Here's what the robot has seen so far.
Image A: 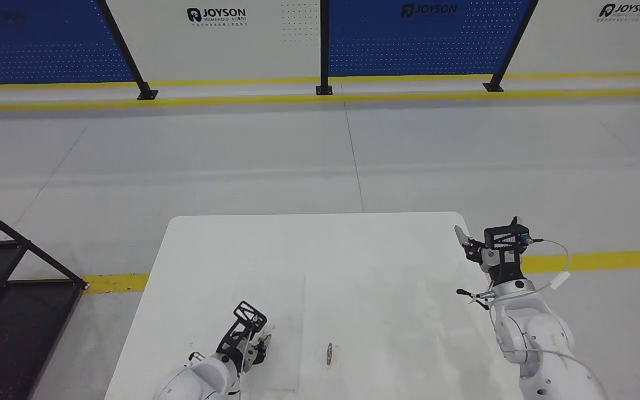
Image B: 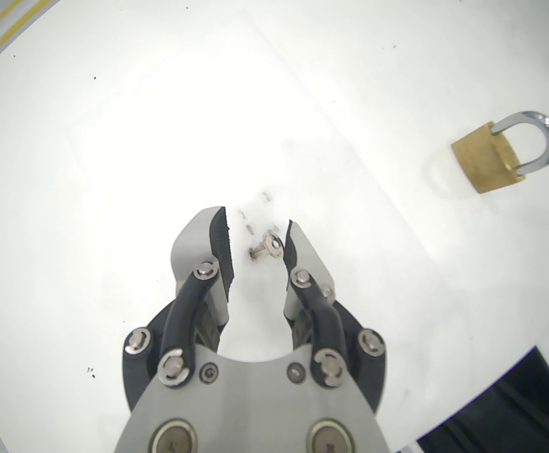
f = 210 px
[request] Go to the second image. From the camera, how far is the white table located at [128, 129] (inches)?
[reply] approx. 7.2 inches
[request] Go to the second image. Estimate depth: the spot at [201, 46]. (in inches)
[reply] approx. 7.3 inches
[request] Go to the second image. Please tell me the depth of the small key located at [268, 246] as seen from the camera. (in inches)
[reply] approx. 6.1 inches
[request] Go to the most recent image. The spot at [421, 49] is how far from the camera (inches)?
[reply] approx. 6.5 inches
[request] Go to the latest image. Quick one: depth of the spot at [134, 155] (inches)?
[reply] approx. 7.1 inches
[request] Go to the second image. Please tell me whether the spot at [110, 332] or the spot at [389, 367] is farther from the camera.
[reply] the spot at [110, 332]
